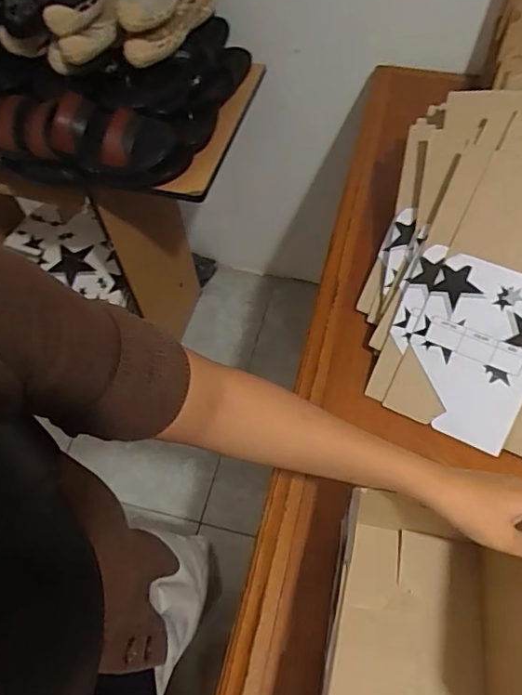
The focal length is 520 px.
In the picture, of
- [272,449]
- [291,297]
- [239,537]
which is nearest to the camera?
[272,449]

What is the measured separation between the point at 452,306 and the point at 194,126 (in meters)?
0.55

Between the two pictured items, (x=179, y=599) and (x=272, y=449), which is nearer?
(x=272, y=449)

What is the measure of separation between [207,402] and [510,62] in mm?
771

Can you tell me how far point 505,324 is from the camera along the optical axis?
0.58 metres

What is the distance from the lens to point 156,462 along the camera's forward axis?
131.6cm

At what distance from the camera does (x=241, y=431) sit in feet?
1.35

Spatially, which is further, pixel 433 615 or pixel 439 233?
pixel 439 233

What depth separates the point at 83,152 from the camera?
2.647 ft

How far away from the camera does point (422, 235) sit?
64.7 centimetres

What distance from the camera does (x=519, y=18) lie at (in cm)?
80.9

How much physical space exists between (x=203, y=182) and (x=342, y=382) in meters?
0.43

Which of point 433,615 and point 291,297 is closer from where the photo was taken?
point 433,615

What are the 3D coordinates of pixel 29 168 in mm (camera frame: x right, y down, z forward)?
(-375, -290, 854)

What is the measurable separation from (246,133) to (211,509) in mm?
959

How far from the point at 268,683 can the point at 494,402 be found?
37.5 centimetres

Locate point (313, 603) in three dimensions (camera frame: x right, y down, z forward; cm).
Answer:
(5.1, 24.9, 50.9)

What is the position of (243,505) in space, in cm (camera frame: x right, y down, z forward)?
(-4.2, 38.6, 127.7)

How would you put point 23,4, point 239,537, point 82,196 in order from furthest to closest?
point 239,537, point 82,196, point 23,4

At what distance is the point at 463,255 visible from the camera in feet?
1.98

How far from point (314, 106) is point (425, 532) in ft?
3.36

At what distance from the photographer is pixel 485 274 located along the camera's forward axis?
1.945 feet

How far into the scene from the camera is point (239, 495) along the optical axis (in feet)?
4.22
